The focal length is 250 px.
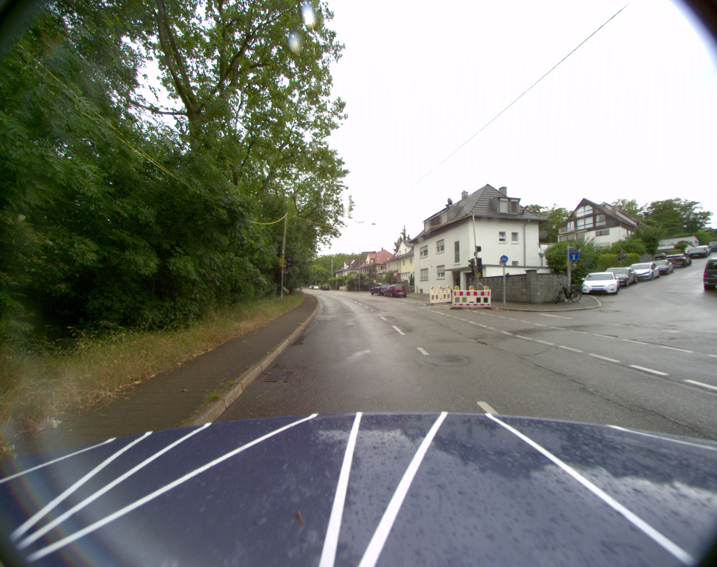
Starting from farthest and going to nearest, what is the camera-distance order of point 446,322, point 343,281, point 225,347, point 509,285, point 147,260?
point 343,281 → point 509,285 → point 446,322 → point 225,347 → point 147,260

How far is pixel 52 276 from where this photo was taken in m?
3.53

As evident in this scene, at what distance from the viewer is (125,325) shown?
5750mm

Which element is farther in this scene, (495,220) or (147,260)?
(495,220)

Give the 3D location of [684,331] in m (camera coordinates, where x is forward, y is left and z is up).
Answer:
(7.30, -9.41, -1.32)

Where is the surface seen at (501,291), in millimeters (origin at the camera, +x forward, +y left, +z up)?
(16745, -9400, -338)

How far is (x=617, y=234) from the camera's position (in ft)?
155

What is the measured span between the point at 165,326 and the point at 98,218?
136 inches

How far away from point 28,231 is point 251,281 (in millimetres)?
6084

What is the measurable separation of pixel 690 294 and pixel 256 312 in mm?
24446

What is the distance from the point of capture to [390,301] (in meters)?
22.2

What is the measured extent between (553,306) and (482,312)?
4.07m

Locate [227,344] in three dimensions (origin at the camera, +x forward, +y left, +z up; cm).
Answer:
(663, 348, -153)

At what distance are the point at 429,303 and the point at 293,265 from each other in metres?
10.5

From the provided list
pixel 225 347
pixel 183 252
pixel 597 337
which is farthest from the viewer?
pixel 597 337

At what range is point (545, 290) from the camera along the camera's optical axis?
46.8 feet

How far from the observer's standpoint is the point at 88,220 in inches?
163

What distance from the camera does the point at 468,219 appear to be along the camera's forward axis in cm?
2402

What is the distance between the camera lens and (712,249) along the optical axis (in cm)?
4806

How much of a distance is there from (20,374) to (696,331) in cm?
1470

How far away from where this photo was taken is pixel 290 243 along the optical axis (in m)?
16.9

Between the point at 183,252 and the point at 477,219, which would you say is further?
the point at 477,219

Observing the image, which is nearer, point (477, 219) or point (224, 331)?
point (224, 331)
